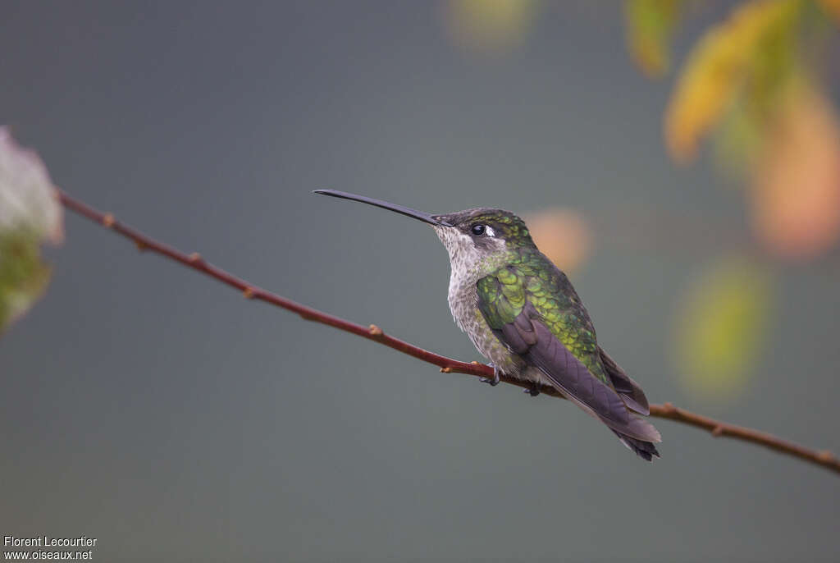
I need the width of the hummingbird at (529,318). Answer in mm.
About 36 mm

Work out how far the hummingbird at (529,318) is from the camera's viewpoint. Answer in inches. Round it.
About 13 in

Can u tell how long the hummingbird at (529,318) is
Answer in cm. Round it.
About 12 cm

